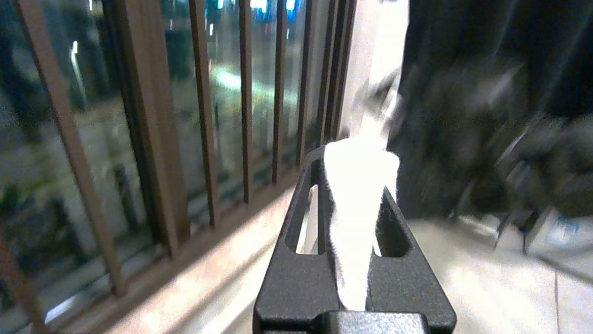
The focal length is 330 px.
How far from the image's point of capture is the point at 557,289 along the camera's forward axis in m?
1.156

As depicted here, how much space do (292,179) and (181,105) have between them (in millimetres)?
485

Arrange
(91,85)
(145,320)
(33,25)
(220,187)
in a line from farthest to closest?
(220,187) → (145,320) → (91,85) → (33,25)

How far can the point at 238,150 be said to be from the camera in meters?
0.924

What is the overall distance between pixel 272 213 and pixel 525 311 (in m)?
0.915

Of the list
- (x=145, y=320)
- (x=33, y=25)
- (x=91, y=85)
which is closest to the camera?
(x=33, y=25)

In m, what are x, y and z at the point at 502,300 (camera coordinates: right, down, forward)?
(0.713, 0.461, 1.105)

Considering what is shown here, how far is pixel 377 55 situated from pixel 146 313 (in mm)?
1111

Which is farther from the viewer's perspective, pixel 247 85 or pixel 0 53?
pixel 247 85

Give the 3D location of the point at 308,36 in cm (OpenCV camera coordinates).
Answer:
(3.8, -38.9, 98.4)

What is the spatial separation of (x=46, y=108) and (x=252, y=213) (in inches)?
22.25

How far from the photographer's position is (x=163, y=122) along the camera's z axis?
0.641 meters

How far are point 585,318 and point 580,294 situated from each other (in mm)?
113

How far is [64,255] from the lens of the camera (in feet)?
1.950

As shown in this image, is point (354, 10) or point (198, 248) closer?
point (198, 248)

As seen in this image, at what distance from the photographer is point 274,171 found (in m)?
1.005

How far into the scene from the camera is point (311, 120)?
1175mm

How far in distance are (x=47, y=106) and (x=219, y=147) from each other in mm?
405

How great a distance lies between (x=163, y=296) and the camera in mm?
737

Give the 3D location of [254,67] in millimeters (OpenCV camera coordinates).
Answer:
(-106, -252, 840)

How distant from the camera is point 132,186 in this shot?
65.9cm

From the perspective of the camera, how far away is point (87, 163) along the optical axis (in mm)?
525

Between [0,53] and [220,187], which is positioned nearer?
[0,53]
